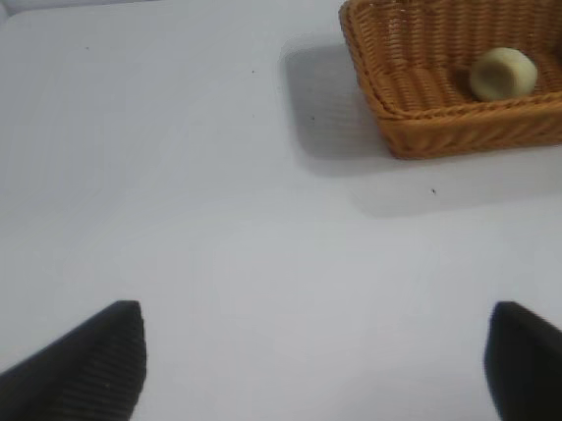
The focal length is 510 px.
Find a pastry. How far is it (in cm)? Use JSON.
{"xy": [502, 73], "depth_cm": 45.4}
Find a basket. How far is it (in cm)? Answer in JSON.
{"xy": [462, 128], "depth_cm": 38.8}
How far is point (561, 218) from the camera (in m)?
0.409
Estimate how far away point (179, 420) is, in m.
0.319
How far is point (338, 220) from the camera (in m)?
0.408
